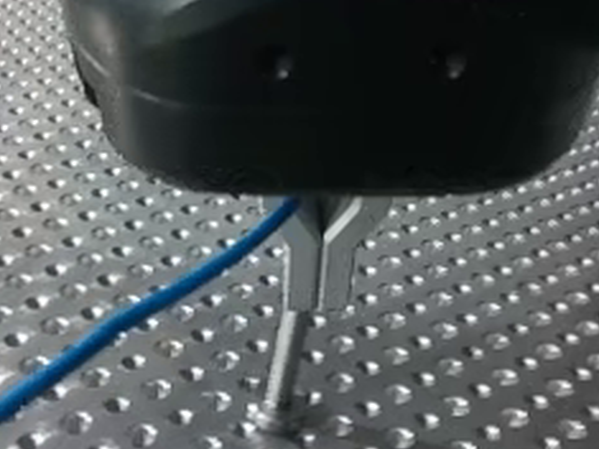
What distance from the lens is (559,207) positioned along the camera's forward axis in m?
0.41

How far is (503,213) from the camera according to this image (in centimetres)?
39.0

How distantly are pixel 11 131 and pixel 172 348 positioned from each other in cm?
16.6

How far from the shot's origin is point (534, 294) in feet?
1.09

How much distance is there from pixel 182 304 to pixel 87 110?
0.16m

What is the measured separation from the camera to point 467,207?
38.9 cm

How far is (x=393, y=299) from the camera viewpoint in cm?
31.2

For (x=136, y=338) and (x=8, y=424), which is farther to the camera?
(x=136, y=338)

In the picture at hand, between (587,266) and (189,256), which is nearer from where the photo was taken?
(189,256)

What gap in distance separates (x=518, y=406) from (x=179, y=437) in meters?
0.12

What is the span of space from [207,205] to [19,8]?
253mm

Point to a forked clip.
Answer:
(319, 256)

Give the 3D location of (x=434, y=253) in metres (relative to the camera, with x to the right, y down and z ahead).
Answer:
(0.060, 0.013, 0.346)

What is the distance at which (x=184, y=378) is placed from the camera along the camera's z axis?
25.4 cm

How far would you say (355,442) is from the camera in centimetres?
24.4

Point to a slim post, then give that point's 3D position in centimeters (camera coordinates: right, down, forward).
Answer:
(291,363), at (-0.2, 4.2, 23.3)

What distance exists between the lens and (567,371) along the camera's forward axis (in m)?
0.29

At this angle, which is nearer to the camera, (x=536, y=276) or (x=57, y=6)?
(x=536, y=276)

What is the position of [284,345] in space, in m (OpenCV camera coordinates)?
(-0.005, 0.036, 0.229)
